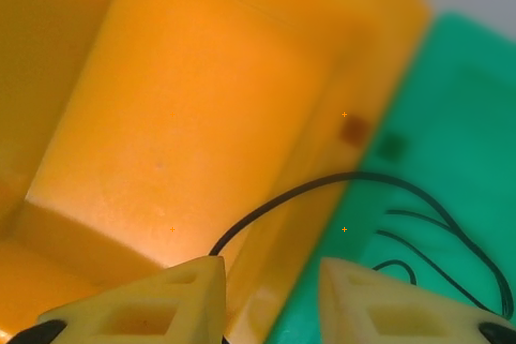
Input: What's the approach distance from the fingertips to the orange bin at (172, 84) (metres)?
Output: 0.100
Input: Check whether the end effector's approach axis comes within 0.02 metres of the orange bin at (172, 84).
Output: No.
